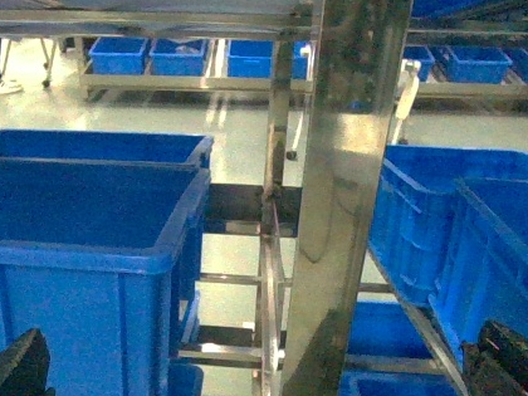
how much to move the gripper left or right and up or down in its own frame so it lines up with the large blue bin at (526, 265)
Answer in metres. 0.244 m right and 0.164 m down.
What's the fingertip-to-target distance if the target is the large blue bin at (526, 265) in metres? 0.397 m.
